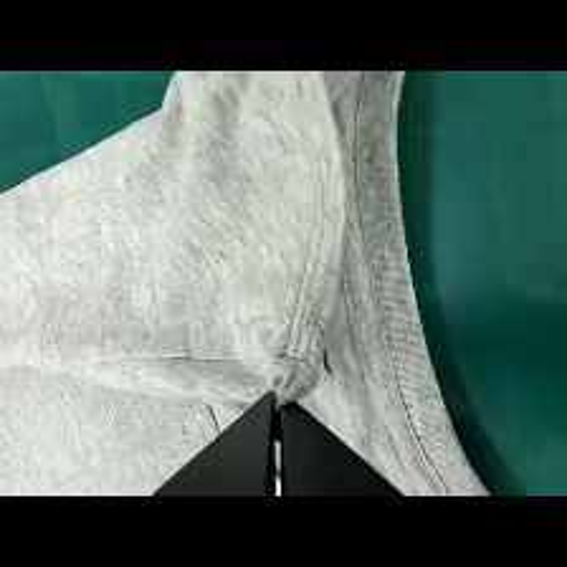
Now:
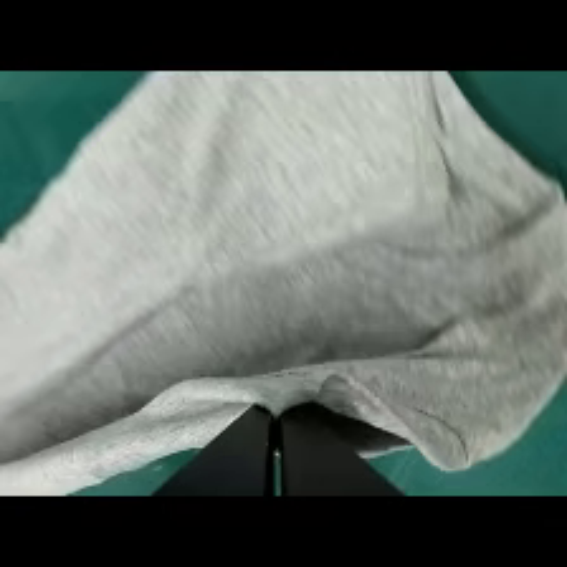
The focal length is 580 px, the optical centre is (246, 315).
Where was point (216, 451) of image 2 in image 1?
on the gripper
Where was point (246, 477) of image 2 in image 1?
on the gripper
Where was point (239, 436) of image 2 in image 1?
on the gripper
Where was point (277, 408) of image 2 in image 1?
on the gripper
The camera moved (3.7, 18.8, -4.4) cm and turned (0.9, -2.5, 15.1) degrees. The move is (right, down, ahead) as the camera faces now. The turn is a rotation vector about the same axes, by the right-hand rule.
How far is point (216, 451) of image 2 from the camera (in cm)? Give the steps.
In image 1: it moves with the camera, so can't triangulate
Depth by eye ≈ 12.4 cm
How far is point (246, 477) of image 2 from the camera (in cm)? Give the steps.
In image 1: it moves with the camera, so can't triangulate
Depth by eye ≈ 11.4 cm
